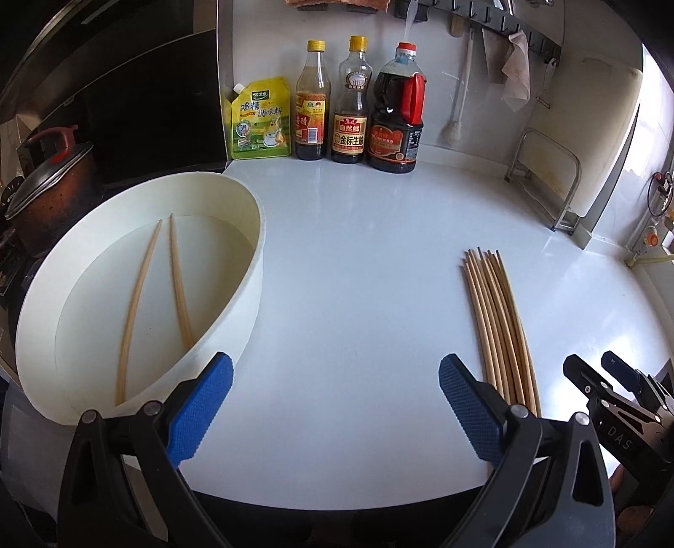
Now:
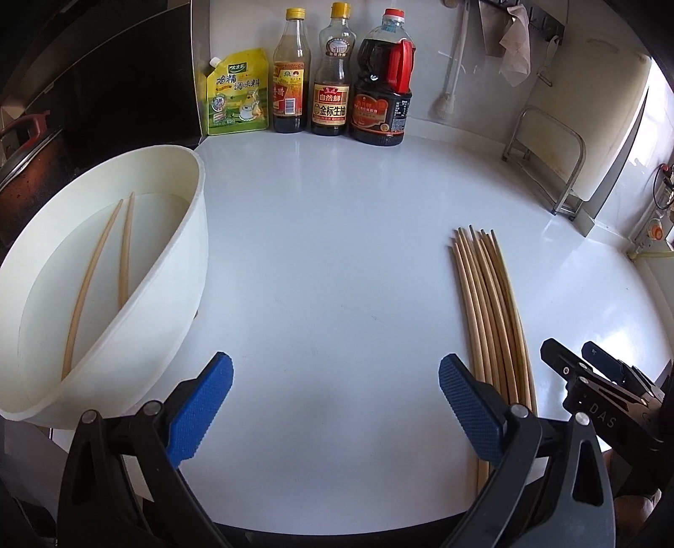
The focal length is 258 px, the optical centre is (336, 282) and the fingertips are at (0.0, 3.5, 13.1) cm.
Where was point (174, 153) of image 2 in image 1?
[217, 180]
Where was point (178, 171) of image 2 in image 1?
[221, 197]
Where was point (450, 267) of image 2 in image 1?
[462, 285]
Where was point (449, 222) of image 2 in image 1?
[460, 244]
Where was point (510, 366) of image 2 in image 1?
[516, 373]
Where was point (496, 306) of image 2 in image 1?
[503, 318]
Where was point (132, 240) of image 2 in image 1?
[181, 258]
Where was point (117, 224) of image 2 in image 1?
[161, 243]
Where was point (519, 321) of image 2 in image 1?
[521, 329]
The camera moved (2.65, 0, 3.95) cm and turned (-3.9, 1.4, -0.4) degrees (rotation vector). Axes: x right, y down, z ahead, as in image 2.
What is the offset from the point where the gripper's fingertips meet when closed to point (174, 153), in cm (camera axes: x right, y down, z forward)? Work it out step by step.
In image 1: (217, 180)
Lens distortion: too large to triangulate
Estimated depth ≈ 19.1 cm
Right of the camera ≈ -15.7 cm
Down from the camera ≈ -12.5 cm
Offset = (right, down, depth) − fingertips = (-15.7, -12.5, 19.1) − (0.0, 3.5, 13.1) = (-15.7, -16.0, 6.0) cm
Is that point where the fingertips would close? no
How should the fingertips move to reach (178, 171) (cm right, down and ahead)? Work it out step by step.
In image 1: (221, 197)
Lens distortion: too large to triangulate
Estimated depth ≈ 20.3 cm
Right of the camera ≈ -15.6 cm
Down from the camera ≈ -11.0 cm
Offset = (right, down, depth) − fingertips = (-15.6, -11.0, 20.3) − (0.0, 3.5, 13.1) = (-15.6, -14.5, 7.2) cm
Is that point where the fingertips would close? no
